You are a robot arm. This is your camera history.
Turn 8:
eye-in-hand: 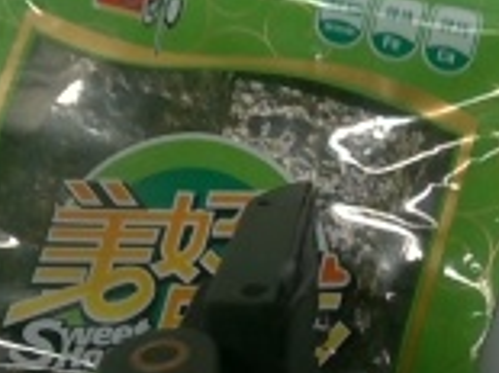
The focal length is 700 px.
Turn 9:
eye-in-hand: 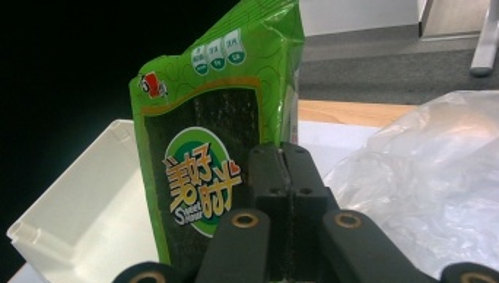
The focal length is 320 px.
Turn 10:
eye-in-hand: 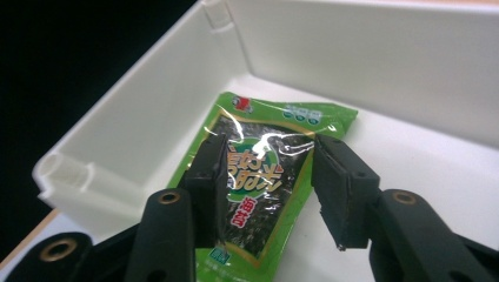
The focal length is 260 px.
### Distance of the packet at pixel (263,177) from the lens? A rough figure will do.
Close to 173 mm.

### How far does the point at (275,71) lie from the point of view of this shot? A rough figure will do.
Depth: 234 mm.

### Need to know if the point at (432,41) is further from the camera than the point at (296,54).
Nope

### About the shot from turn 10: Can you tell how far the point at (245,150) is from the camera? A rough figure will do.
Looks like 188 mm.

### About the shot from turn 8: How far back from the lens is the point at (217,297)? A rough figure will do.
Approximately 74 mm.

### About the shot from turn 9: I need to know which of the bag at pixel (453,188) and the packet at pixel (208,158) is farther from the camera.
Farther: the bag

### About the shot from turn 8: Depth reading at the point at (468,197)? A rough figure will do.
The camera is 118 mm from the point at (468,197).

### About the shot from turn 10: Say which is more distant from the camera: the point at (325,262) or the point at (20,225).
The more distant is the point at (20,225).

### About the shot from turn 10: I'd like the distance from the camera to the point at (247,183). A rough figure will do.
Roughly 174 mm.

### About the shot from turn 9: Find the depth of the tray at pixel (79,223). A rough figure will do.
414 mm or so.

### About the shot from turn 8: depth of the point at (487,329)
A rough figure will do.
It's about 115 mm away.

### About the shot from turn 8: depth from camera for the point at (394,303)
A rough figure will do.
Close to 118 mm.

